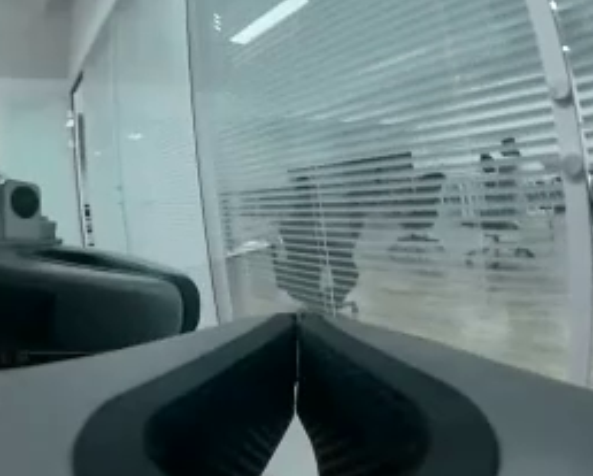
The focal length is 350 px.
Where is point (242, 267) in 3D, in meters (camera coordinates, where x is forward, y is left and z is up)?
(0.982, 0.150, -0.085)

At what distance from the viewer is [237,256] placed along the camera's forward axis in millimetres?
988

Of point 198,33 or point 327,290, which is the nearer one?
point 327,290

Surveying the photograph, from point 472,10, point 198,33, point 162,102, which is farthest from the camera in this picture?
point 162,102

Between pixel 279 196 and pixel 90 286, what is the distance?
704 millimetres

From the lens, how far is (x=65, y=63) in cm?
287.7

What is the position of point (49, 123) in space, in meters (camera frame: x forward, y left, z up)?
(2.878, 2.449, 1.018)

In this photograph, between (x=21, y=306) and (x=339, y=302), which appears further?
(x=339, y=302)

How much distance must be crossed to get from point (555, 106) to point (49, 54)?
4.080 m

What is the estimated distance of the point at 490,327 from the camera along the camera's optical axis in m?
0.503

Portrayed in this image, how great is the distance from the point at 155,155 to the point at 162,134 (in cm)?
12.2

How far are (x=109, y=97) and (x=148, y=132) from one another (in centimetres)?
74.3

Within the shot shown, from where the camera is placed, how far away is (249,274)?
96.1cm

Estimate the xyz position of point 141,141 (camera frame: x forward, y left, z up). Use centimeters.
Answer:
(145.0, 70.5, 41.3)

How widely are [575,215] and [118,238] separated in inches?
83.25

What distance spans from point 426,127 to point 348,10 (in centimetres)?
28.0

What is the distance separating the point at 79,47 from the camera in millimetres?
2461

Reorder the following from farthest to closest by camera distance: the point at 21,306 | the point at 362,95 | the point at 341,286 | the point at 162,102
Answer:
the point at 162,102 > the point at 341,286 > the point at 362,95 > the point at 21,306

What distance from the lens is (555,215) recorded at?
0.401m

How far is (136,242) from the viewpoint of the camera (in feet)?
5.548

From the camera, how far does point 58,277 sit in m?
0.115

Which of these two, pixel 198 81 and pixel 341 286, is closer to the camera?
pixel 341 286

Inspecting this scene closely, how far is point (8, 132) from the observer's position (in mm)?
2638
